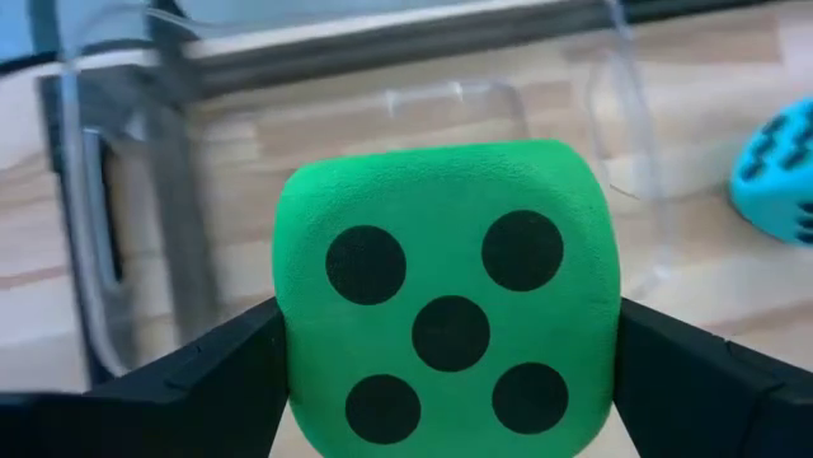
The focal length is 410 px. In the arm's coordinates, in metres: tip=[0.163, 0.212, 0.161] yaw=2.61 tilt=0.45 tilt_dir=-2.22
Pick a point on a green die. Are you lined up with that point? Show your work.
Green die: at (447, 255)
Spot straight below the gripper: (448, 304)
Offset right in the picture ≈ -0.004 m
Offset up in the picture ≈ 0.013 m
Picture right, in the arm's axes = (cos(yaw), sin(yaw)) = (cos(2.61), sin(2.61)) = (-0.862, 0.507)
Picture up, in the arm's axes = (-sin(yaw), cos(yaw)) = (-0.507, -0.862)
Move = offset right · picture right + offset up · picture up = -0.004 · (-0.862, 0.507) + 0.013 · (-0.507, -0.862) = (-0.003, -0.013) m
New position = tip + move = (0.163, 0.212) + (-0.003, -0.013) = (0.160, 0.199) m
Distance to move = √((-0.003)² + (-0.013)²) = 0.013 m
Lined up (within 0.02 m)? 0.013 < 0.02, so yes
